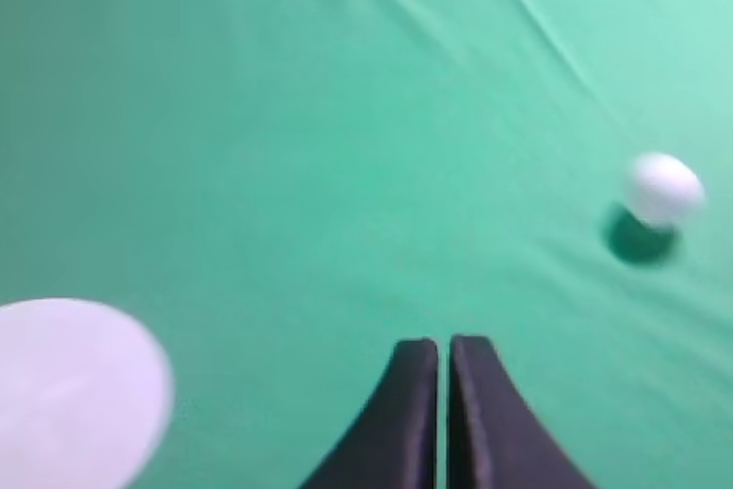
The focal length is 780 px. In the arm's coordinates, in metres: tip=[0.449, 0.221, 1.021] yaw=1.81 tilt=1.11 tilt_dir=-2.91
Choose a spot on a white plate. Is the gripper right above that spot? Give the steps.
White plate: at (35, 416)
Going straight down, the gripper lands: below the image
Offset right in the image ≈ -0.172 m
Offset up in the image ≈ 0.101 m
Image right, in the arm's axes = (cos(yaw), sin(yaw)) = (cos(1.81), sin(1.81)) = (-0.237, 0.972)
Image up, in the arm's axes = (-sin(yaw), cos(yaw)) = (-0.972, -0.237)
Move = offset right × image right + offset up × image up = -0.172 × (-0.237, 0.972) + 0.101 × (-0.972, -0.237) = (-0.057, -0.191) m
New position = tip + move = (0.449, 0.221) + (-0.057, -0.191) = (0.392, 0.030) m
Distance to move = √((-0.057)² + (-0.191)²) = 0.199 m
Lined up (within 0.02 m)? 0.199 ≥ 0.02, so no
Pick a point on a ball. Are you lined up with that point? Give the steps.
Ball: at (662, 187)
Going straight down, the gripper lands: below the image
Offset right in the image ≈ 0.119 m
Offset up in the image ≈ 0.224 m
Image right, in the arm's axes = (cos(yaw), sin(yaw)) = (cos(1.81), sin(1.81)) = (-0.237, 0.972)
Image up, in the arm's axes = (-sin(yaw), cos(yaw)) = (-0.972, -0.237)
Move = offset right × image right + offset up × image up = 0.119 × (-0.237, 0.972) + 0.224 × (-0.972, -0.237) = (-0.246, 0.063) m
New position = tip + move = (0.449, 0.221) + (-0.246, 0.063) = (0.203, 0.284) m
Distance to move = √((-0.246)² + 0.063²) = 0.254 m
Lined up (within 0.02 m)? 0.254 ≥ 0.02, so no
